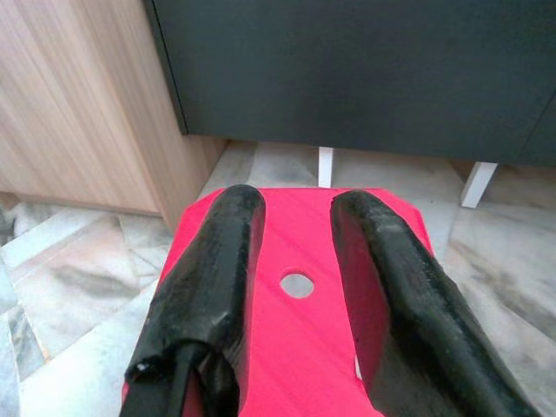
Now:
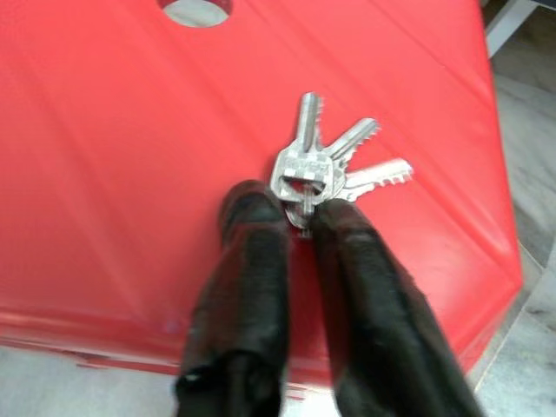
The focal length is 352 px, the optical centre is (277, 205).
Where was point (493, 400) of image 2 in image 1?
out of view
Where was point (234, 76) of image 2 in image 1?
[308, 312]
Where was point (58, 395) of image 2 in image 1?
out of view
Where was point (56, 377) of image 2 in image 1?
out of view
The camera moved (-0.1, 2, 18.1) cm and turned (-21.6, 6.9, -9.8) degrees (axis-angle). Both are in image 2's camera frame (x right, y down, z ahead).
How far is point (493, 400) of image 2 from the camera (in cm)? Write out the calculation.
In image 1: out of view, so can't triangulate
Depth: about 51.5 cm
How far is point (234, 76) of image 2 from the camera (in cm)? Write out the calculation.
In image 1: (308, 312)
Lens distortion: small
With the camera's turn undone = (308, 312) rotated by (21.6, -6.9, 9.8) degrees = (258, 176)
Parallax in y = 176 - 76 = 100 px
Pixels from centre = 176 - 205 = -29 px
Depth = (focal length * move down - pixels from centre * move ahead) / parallax = (352 * 2 - (-29) * 18.1) / 100 = (704 - (-524.9)) / 100 = 1228.9 / 100 = 12.3 cm
